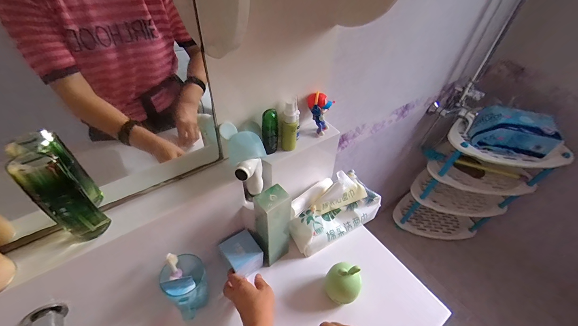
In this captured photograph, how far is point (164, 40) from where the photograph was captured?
0.73m

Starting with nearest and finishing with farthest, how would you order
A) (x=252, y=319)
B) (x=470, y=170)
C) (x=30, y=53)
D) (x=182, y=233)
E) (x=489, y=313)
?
(x=252, y=319)
(x=182, y=233)
(x=30, y=53)
(x=470, y=170)
(x=489, y=313)

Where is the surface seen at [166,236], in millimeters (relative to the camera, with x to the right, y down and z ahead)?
(-213, 128, 446)

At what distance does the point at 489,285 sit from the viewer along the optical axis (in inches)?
57.23

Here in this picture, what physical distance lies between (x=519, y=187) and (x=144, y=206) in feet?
5.16

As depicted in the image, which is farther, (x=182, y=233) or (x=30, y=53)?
(x=30, y=53)

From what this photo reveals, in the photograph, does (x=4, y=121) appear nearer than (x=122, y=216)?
No

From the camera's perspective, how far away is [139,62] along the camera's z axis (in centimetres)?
71.1

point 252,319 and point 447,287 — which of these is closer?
point 252,319

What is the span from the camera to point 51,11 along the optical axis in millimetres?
555

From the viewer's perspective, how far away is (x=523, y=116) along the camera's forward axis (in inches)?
43.88

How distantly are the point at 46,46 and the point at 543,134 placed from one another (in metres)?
1.67

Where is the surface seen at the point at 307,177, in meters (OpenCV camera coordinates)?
(0.044, 0.035, 0.615)

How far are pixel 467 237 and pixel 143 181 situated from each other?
1.76 m

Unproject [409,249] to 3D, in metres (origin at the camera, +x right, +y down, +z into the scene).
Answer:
(0.718, 0.516, 1.522)

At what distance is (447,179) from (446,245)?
0.55 m

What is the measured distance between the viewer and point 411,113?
92.9 cm

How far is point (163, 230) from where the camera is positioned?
43.9cm

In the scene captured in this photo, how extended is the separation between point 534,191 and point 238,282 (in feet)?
4.87

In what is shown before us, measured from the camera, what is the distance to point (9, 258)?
0.32m

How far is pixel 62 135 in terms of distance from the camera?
167.4cm

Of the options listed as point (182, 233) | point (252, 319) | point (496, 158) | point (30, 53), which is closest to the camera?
point (252, 319)

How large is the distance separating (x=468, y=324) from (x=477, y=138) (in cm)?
105.1
